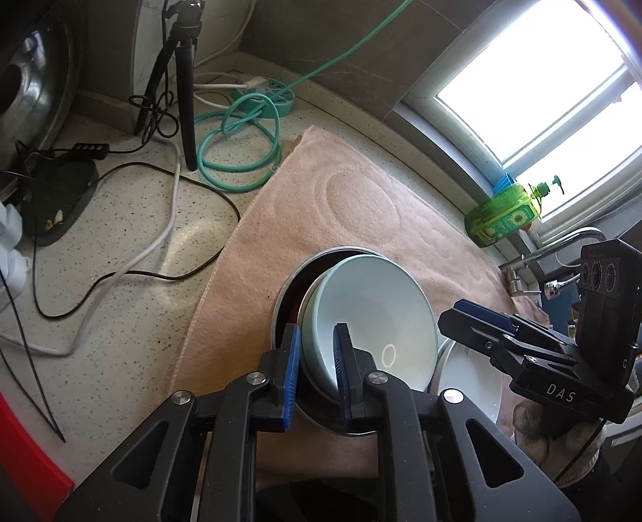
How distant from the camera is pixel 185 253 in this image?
0.757ft

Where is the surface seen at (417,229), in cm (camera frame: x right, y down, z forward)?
(15.7, -5.8, 36.1)

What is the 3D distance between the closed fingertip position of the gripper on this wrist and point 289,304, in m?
0.03

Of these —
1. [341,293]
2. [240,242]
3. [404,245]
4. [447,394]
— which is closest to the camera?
[447,394]

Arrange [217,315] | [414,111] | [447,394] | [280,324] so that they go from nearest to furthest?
1. [447,394]
2. [280,324]
3. [217,315]
4. [414,111]

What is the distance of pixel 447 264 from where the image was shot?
14.48 inches

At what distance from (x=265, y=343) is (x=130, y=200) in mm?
224

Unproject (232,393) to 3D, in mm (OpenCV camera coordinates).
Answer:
(-27, 40, 68)

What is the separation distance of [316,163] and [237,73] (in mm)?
327

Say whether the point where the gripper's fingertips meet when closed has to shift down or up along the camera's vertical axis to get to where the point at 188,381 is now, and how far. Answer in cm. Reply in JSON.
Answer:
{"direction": "down", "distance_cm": 5.6}

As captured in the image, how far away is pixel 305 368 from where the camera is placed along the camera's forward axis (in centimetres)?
12.7

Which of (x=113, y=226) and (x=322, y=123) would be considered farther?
(x=322, y=123)

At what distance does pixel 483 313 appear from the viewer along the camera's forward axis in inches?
6.54

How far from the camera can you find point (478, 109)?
438 millimetres

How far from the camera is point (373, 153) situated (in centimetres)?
45.8

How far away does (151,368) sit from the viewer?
6.89 inches

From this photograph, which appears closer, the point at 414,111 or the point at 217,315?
the point at 217,315

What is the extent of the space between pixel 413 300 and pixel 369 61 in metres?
0.44

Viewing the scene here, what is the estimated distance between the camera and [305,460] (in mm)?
178

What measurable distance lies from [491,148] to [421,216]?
423 millimetres

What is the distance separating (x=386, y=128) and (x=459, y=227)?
285 mm

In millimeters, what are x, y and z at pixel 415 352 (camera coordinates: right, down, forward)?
(78, 68, 176)

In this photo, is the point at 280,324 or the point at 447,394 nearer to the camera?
the point at 447,394

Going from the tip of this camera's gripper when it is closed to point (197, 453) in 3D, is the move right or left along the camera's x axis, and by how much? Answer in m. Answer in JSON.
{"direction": "left", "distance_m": 0.037}

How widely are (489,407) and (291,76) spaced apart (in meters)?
0.67

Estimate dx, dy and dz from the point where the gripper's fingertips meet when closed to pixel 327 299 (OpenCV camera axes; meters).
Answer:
(0.007, -0.013, 0.028)

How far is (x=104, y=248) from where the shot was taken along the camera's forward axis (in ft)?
0.62
